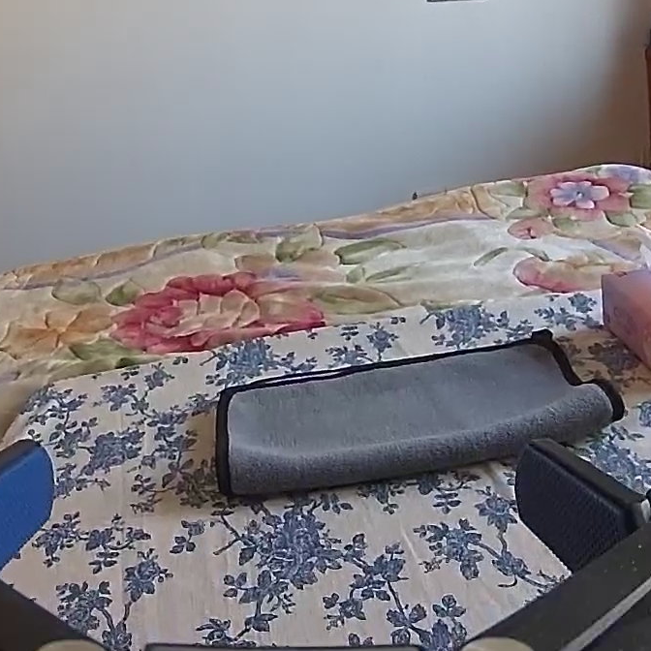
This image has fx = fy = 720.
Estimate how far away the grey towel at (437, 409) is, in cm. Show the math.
Actual span ≈ 30.0 cm
Endpoints: (216, 449), (602, 381)
Span in pixels = √((602 − 216)² + (449 − 381)²) = 392 px
Depth = focal length × actual span / span in pixels = 720 × 30.0 / 392 = 55.1 cm
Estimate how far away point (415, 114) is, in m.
1.89
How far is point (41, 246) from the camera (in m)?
1.90
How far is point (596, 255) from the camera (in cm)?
92.4
